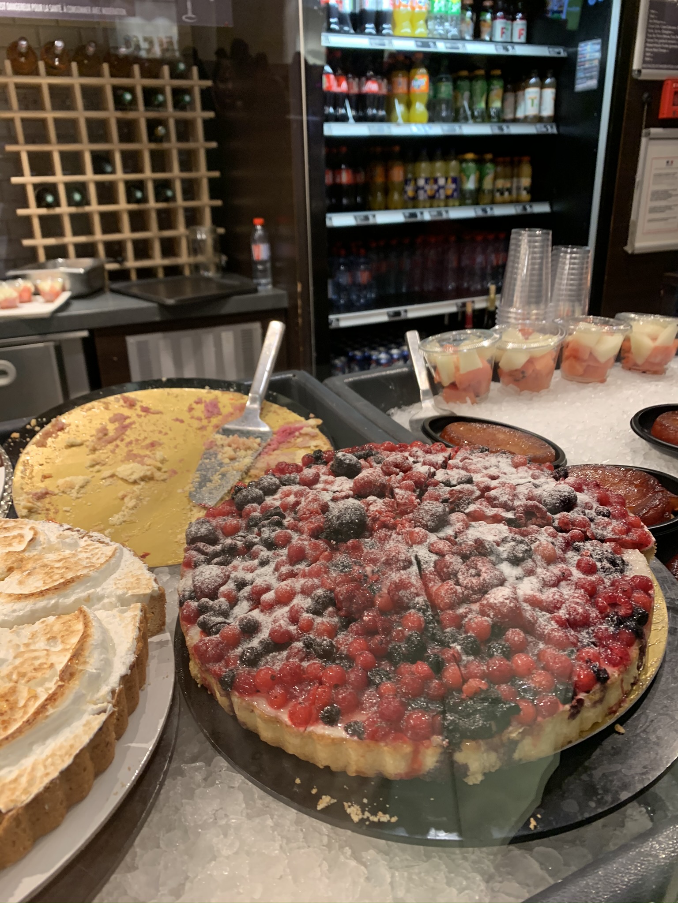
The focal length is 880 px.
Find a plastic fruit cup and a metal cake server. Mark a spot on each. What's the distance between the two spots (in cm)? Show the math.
Plastic fruit cup: pixel (460, 365), depth ≈ 88.9 cm
Metal cake server: pixel (238, 434), depth ≈ 78.0 cm
Offset in the image plane ≈ 22.4 cm
Depth offset = 88.9 − 78.0 = 10.9 cm
Distance = √(offset in the image plane² + depth offset²) = √(22.4² + 10.9²) = 24.9 cm
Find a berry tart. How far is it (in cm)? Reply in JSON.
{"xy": [419, 609], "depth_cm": 51.6}
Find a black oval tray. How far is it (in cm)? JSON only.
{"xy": [446, 419], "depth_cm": 82.4}
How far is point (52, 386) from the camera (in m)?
1.318
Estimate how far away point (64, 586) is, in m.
0.533
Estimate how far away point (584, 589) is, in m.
0.538
